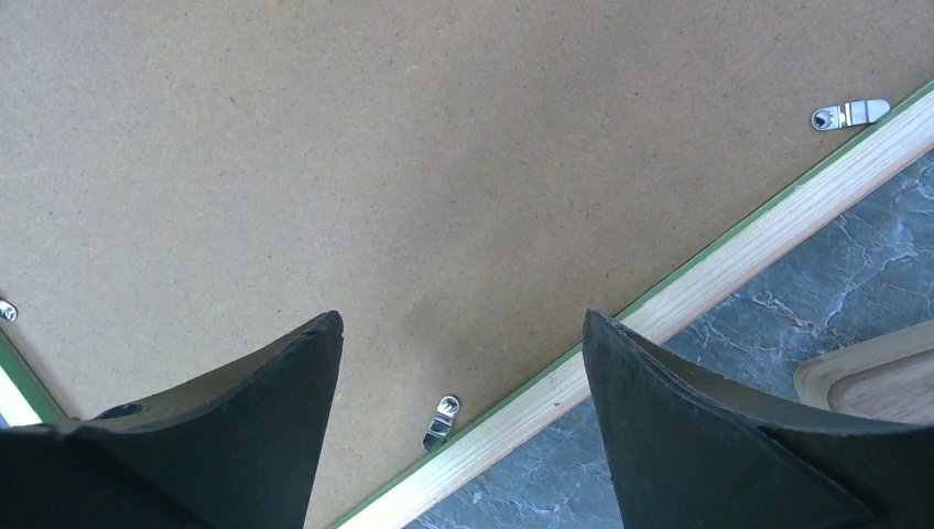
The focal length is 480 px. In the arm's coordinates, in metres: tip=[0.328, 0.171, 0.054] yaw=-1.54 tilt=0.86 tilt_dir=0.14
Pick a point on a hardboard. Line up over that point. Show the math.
Hardboard: at (445, 170)
Where the gripper would land: (473, 308)
Gap right in the picture: about -0.009 m
Gap up in the picture: about 0.052 m
Picture right, in the arm's axes = (cos(yaw), sin(yaw)) = (cos(-1.54), sin(-1.54)) = (0.031, -1.000)
Picture up, in the arm's axes = (-sin(yaw), cos(yaw)) = (1.000, 0.031)
Move = gap right * picture right + gap up * picture up = -0.009 * (0.031, -1.000) + 0.052 * (1.000, 0.031) = (0.052, 0.011) m
Goal = tip + move = (0.328, 0.171) + (0.052, 0.011) = (0.380, 0.182) m
Distance to move = sqrt(0.052^2 + 0.011^2) = 0.053 m
Lined up already (within 0.02 m)? 0.053 >= 0.02, so no
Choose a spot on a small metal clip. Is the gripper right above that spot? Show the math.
Small metal clip: at (857, 112)
Where the gripper would land: (473, 308)
Gap right in the picture: about 0.129 m
Gap up in the picture: about 0.067 m
Picture right, in the arm's axes = (cos(yaw), sin(yaw)) = (cos(-1.54), sin(-1.54)) = (0.031, -1.000)
Picture up, in the arm's axes = (-sin(yaw), cos(yaw)) = (1.000, 0.031)
Move = gap right * picture right + gap up * picture up = 0.129 * (0.031, -1.000) + 0.067 * (1.000, 0.031) = (0.071, -0.127) m
Goal = tip + move = (0.328, 0.171) + (0.071, -0.127) = (0.399, 0.044) m
Distance to move = sqrt(0.071^2 + (-0.127)^2) = 0.145 m
Lined up (within 0.02 m)? 0.145 >= 0.02, so no
